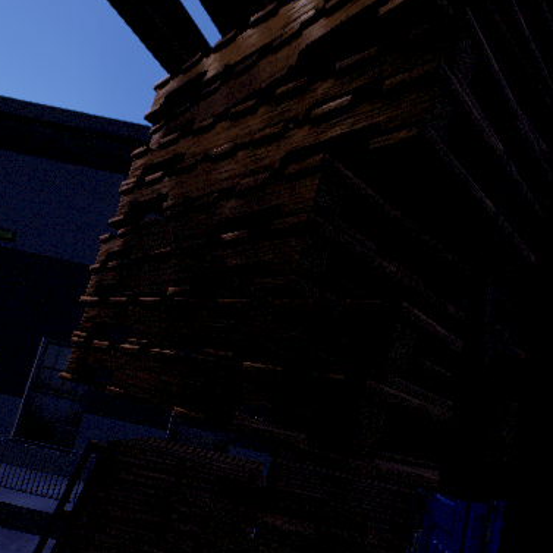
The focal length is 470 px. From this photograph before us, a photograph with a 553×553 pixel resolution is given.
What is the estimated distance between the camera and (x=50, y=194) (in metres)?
12.8

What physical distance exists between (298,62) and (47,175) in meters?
12.7

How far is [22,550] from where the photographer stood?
6.58 m

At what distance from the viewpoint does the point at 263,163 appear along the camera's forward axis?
5.84 feet

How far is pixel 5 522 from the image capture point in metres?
7.44

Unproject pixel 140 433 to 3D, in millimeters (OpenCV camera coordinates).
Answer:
(-3142, 3702, 10670)

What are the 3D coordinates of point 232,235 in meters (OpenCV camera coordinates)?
(-0.15, -0.13, 1.70)

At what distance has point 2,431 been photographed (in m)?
10.9

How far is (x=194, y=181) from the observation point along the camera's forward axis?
214cm

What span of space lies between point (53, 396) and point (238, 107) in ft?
36.3

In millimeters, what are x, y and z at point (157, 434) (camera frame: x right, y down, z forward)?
(-2735, 3734, 10638)

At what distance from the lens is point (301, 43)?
6.22 feet

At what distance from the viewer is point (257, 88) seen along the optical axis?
80.9 inches

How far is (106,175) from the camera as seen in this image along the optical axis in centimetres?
1289
